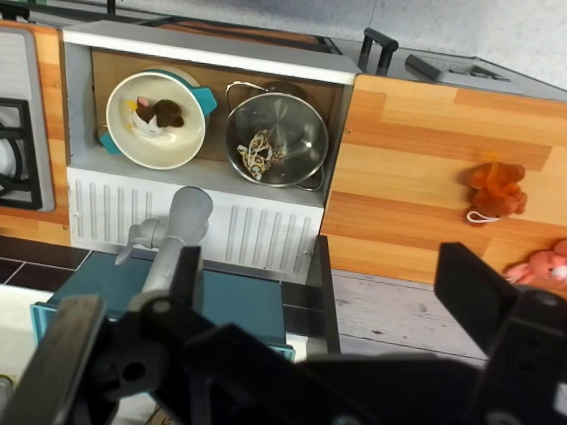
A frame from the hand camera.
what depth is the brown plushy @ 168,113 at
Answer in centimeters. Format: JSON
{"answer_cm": 52.5}
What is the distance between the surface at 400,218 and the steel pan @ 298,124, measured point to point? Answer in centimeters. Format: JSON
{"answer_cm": 16.6}
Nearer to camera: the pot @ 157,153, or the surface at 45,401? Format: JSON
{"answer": "surface at 45,401"}
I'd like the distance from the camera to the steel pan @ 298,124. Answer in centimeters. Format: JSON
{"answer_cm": 53.8}
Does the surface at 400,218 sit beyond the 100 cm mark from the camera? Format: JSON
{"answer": false}
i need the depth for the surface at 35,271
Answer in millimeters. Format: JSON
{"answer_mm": 513}
